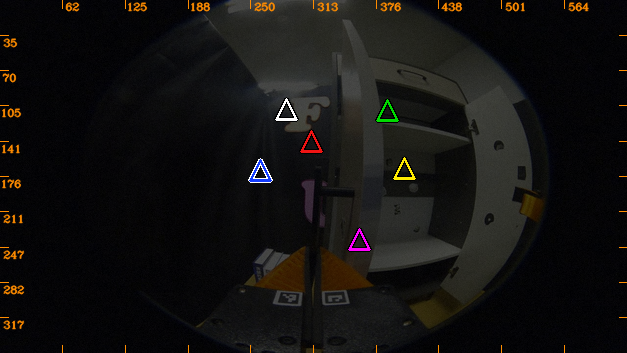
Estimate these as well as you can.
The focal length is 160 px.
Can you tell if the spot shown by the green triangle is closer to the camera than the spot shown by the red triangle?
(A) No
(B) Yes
(B)
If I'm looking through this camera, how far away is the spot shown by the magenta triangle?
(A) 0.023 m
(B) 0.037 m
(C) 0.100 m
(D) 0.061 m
(C)
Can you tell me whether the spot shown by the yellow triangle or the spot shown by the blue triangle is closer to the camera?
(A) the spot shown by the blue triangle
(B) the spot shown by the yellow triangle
(B)
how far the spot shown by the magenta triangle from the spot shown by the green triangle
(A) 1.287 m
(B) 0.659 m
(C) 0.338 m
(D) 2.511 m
(B)
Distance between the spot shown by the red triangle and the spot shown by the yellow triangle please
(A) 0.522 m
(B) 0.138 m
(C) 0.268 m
(A)
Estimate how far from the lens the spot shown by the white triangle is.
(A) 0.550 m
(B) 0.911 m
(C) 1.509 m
(B)
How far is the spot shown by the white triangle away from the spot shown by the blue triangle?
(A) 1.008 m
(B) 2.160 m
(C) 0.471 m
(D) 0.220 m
(C)
